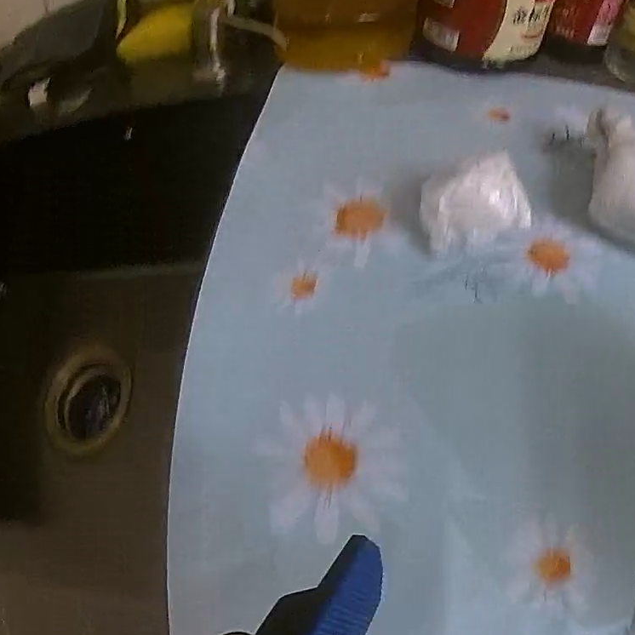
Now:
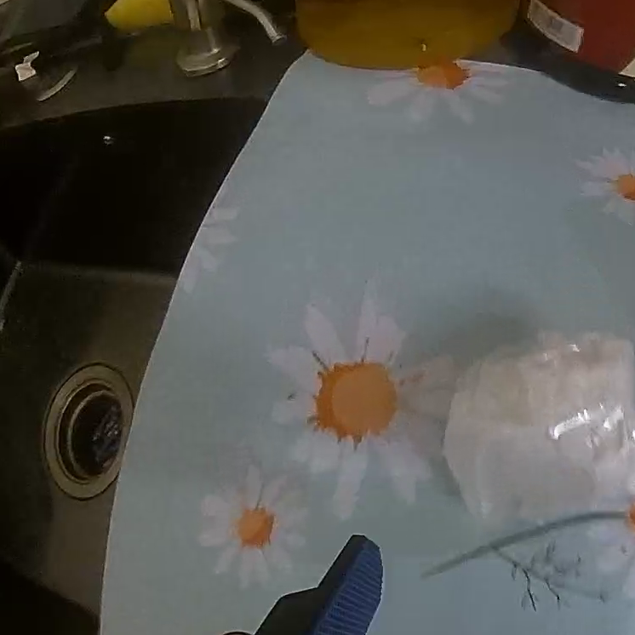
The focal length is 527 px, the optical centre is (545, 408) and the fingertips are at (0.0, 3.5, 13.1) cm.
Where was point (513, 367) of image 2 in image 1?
[452, 178]
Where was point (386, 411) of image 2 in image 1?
[380, 219]
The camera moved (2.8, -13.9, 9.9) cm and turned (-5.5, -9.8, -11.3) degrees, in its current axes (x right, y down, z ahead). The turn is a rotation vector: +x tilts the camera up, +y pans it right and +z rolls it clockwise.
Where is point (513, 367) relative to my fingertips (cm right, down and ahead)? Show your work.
Same point in image 1: (452, 178)
Lens distortion: too large to triangulate
Depth by eye ≈ 13.4 cm
Right of the camera = (x − centre x) × depth ÷ focal length = (513 − 545) × 13.4 ÷ 527 = -0.8 cm
Down from the camera = (y − centre y) × depth ÷ focal length = (367 − 408) × 13.4 ÷ 527 = -1.0 cm
Offset = (right, down, depth) − fingertips = (-0.8, -1.0, 13.4) − (0.0, 3.5, 13.1) = (-0.8, -4.5, 0.3) cm
Is that point where the fingertips would close? no
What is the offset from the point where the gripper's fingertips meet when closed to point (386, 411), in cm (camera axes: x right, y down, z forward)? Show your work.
Same point in image 1: (380, 219)
Lens distortion: too large to triangulate
Depth by eye ≈ 16.1 cm
Right of the camera = (x − centre x) × depth ÷ focal length = (386 − 545) × 16.1 ÷ 527 = -4.9 cm
Down from the camera = (y − centre y) × depth ÷ focal length = (411 − 408) × 16.1 ÷ 527 = 0.1 cm
Offset = (right, down, depth) − fingertips = (-4.9, 0.1, 16.1) − (0.0, 3.5, 13.1) = (-4.9, -3.4, 3.0) cm
Is that point where the fingertips would close? no
